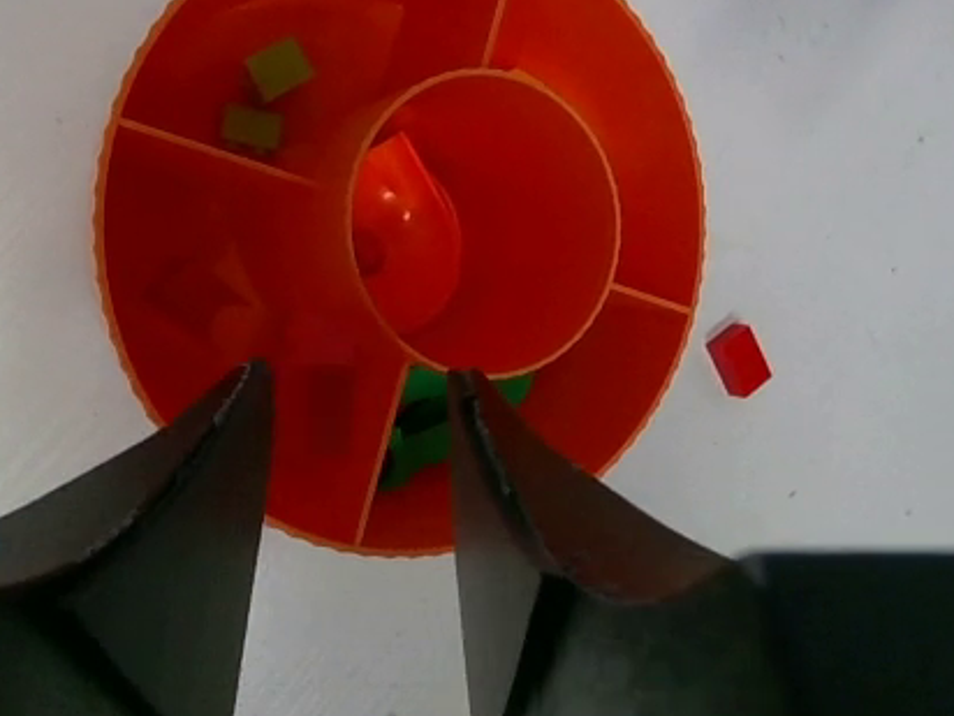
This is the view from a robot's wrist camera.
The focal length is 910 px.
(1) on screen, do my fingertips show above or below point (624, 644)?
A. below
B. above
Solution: B
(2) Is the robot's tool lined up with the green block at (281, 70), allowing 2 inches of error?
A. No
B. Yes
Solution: B
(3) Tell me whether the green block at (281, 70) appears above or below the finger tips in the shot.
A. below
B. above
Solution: B
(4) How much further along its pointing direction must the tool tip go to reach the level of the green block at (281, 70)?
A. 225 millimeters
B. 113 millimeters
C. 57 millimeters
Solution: B
